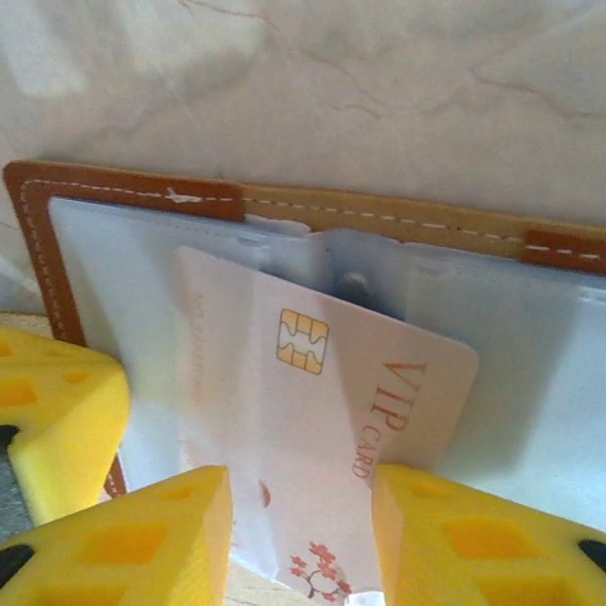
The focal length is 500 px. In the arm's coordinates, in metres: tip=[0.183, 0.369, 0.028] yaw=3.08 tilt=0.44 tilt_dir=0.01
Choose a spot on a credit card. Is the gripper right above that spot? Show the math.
Credit card: pixel (325, 376)
Where the gripper would land: (315, 465)
Offset right in the picture ≈ 0.002 m
Offset up in the picture ≈ 0.022 m
Picture right, in the arm's axes = (cos(yaw), sin(yaw)) = (cos(3.08), sin(3.08)) = (-0.998, 0.062)
Picture up, in the arm's axes = (-sin(yaw), cos(yaw)) = (-0.062, -0.998)
Move = offset right * picture right + offset up * picture up = 0.002 * (-0.998, 0.062) + 0.022 * (-0.062, -0.998) = (-0.003, -0.022) m
Goal = tip + move = (0.183, 0.369) + (-0.003, -0.022) = (0.180, 0.347) m
Length of the move = sqrt((-0.003)^2 + (-0.022)^2) = 0.022 m
Lined up (within 0.02 m)? 0.022 >= 0.02, so no
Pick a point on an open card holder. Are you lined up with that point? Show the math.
Open card holder: pixel (121, 195)
Where the gripper would land: (315, 465)
Offset right in the picture ≈ -0.041 m
Offset up in the picture ≈ 0.050 m
Picture right, in the arm's axes = (cos(yaw), sin(yaw)) = (cos(3.08), sin(3.08)) = (-0.998, 0.062)
Picture up, in the arm's axes = (-sin(yaw), cos(yaw)) = (-0.062, -0.998)
Move = offset right * picture right + offset up * picture up = -0.041 * (-0.998, 0.062) + 0.050 * (-0.062, -0.998) = (0.038, -0.052) m
Goal = tip + move = (0.183, 0.369) + (0.038, -0.052) = (0.221, 0.317) m
Length of the move = sqrt(0.038^2 + (-0.052)^2) = 0.064 m
Lined up (within 0.02 m)? 0.064 >= 0.02, so no
